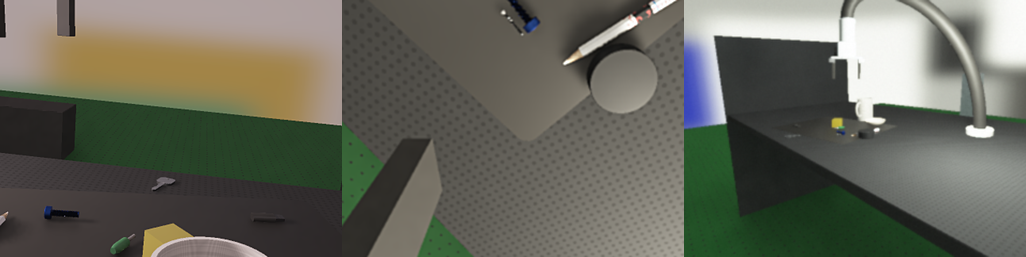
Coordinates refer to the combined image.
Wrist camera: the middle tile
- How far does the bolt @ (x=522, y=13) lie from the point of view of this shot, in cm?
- 26.5 cm
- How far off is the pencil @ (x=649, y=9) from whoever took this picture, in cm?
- 25.5 cm
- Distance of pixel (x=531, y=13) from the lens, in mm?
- 274 mm
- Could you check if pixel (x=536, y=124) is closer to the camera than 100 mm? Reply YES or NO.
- NO
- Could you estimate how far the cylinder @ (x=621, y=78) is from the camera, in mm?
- 268 mm
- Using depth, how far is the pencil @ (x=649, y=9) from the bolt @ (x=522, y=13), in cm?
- 10.8 cm
